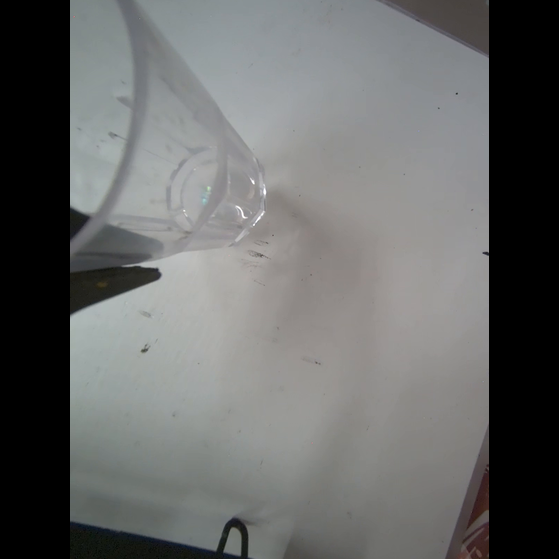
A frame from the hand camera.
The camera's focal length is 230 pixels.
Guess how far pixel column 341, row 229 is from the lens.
7.1 in
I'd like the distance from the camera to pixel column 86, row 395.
6.6 in
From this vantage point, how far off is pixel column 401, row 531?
7.8 in
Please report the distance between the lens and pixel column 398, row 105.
7.2 in
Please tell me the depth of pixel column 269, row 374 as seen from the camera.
7.1 in
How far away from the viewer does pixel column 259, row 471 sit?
7.2 in
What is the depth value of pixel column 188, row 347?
6.9 in
